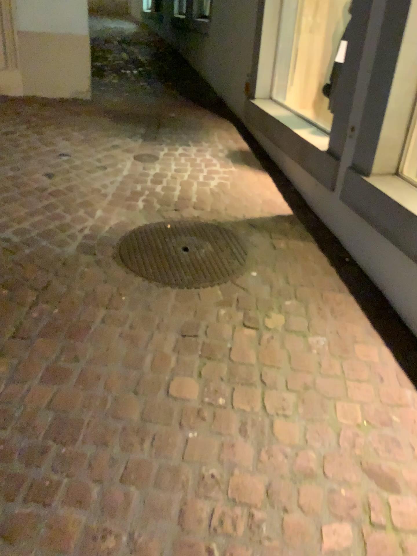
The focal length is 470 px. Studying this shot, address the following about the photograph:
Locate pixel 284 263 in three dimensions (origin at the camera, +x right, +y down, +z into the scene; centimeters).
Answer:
(39, -5, 236)

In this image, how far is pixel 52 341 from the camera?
5.86 feet

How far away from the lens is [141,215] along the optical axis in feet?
8.97

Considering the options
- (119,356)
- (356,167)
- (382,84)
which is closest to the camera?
(119,356)

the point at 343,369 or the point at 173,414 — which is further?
the point at 343,369

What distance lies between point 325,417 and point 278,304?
0.62 meters

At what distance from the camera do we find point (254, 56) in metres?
3.90

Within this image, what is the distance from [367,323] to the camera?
1980 millimetres

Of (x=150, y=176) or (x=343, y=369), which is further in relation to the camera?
(x=150, y=176)

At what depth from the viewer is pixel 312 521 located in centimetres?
125

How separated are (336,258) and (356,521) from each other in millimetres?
1406

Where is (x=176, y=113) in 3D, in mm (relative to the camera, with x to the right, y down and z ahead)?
(-314, -1573, 4613)

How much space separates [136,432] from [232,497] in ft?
1.17

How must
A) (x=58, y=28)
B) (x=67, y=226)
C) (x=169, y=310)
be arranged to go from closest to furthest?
(x=169, y=310)
(x=67, y=226)
(x=58, y=28)

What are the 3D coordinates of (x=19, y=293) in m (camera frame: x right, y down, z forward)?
(-0.82, 0.09, 2.02)

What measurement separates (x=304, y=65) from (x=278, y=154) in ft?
3.71

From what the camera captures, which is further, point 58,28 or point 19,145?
point 58,28

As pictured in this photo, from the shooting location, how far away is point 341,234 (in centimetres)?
251

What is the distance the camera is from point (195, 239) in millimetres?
2537

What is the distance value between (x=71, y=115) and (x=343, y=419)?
11.7 ft

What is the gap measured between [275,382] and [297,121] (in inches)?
86.7

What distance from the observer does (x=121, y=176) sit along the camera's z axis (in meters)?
3.16

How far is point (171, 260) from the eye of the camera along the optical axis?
233 centimetres
